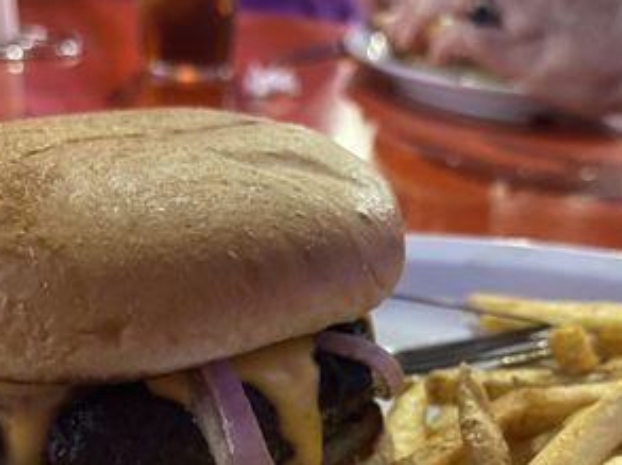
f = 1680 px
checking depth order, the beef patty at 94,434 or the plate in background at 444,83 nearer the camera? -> beef patty
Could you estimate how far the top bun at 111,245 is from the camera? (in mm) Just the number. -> 324
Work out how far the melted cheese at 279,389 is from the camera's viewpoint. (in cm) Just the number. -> 34.5
